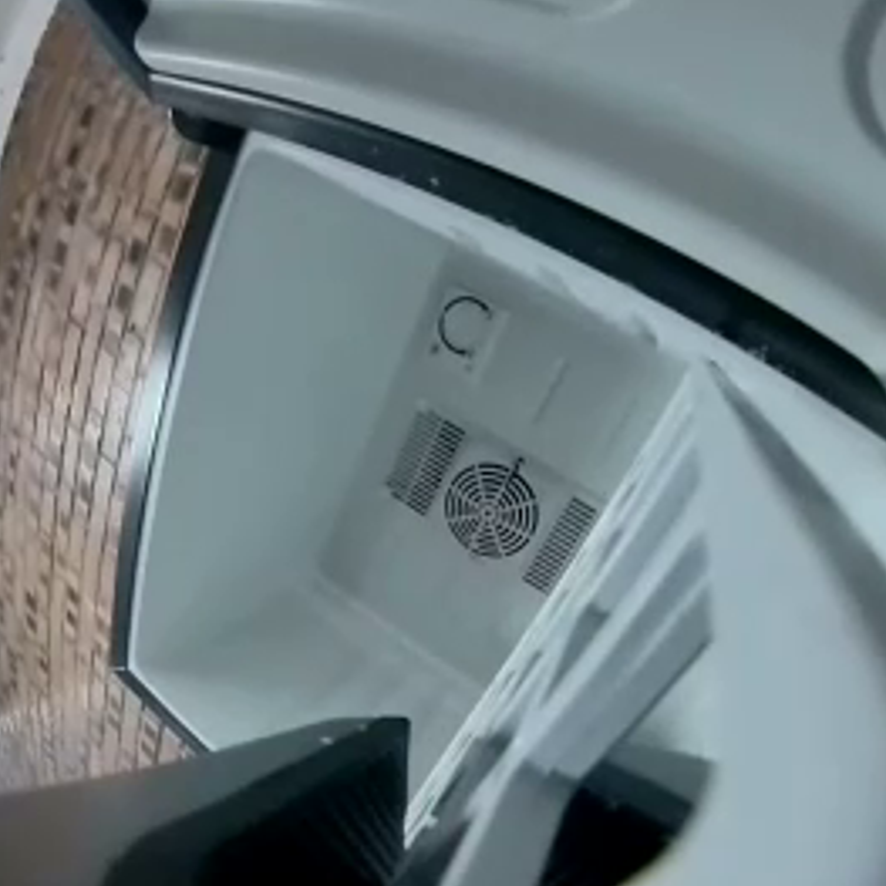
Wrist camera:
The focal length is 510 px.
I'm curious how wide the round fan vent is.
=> 0.077m
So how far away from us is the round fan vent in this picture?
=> 0.419m
